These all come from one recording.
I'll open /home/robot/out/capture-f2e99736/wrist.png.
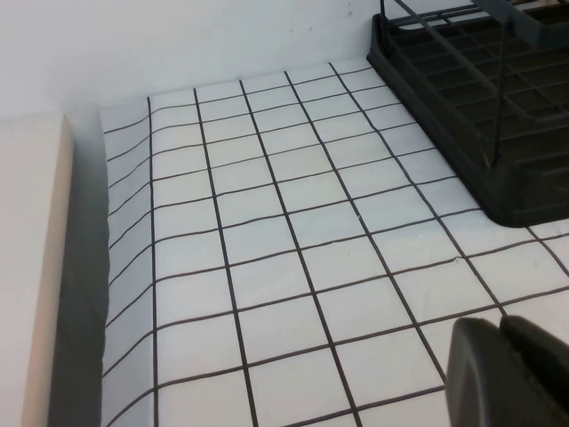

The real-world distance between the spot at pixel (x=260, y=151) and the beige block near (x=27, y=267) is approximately 8 in.
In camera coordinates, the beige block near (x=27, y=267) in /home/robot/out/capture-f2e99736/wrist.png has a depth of 14 in.
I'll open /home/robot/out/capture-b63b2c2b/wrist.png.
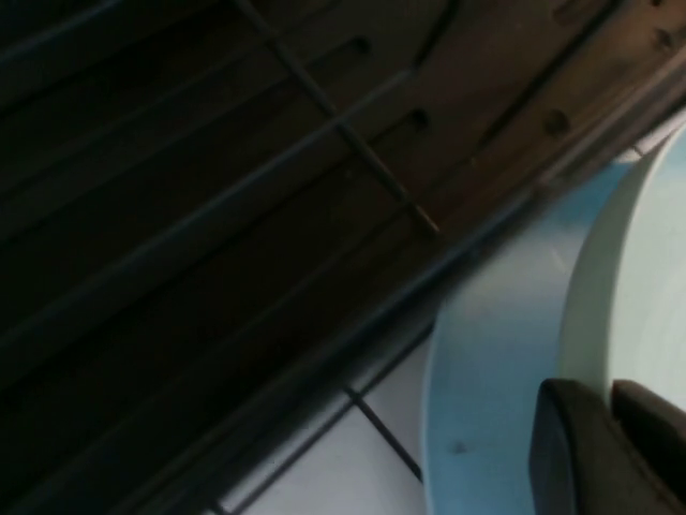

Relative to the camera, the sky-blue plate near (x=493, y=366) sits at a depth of 9 in.
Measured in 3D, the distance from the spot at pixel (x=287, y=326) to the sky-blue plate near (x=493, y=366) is 3 in.
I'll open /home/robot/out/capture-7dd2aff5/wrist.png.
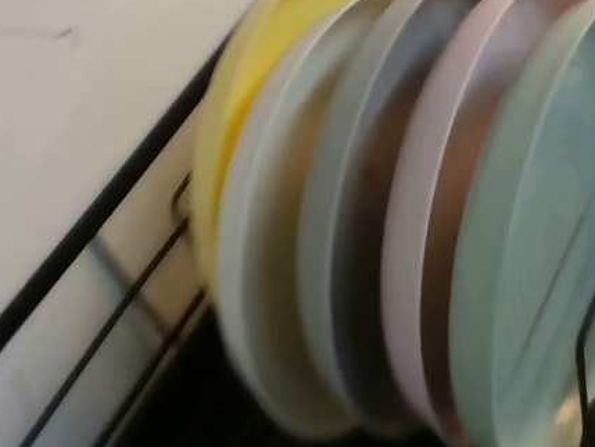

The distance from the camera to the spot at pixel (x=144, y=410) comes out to 19 in.
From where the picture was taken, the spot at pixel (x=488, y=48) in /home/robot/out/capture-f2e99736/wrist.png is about 21 in away.
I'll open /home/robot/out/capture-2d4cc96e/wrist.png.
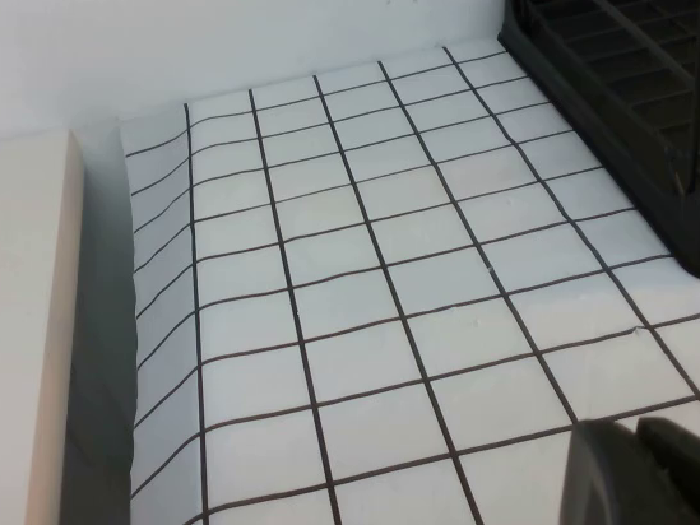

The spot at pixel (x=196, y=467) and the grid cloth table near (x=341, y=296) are 4 in apart.
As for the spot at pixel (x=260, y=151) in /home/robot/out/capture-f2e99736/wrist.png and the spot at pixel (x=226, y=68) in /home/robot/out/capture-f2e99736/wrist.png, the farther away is the spot at pixel (x=226, y=68) in /home/robot/out/capture-f2e99736/wrist.png.
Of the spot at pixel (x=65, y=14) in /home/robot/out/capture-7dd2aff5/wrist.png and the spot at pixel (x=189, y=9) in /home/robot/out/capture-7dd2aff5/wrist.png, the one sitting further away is the spot at pixel (x=189, y=9) in /home/robot/out/capture-7dd2aff5/wrist.png.
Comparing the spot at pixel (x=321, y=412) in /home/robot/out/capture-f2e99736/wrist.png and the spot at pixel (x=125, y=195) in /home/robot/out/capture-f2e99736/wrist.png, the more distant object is the spot at pixel (x=125, y=195) in /home/robot/out/capture-f2e99736/wrist.png.
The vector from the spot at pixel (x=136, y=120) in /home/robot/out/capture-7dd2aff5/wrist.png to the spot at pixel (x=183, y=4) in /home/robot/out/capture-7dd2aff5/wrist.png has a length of 3 in.
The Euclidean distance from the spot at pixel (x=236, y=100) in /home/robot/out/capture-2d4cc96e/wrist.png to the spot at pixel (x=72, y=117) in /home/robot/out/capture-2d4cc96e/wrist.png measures 4 in.
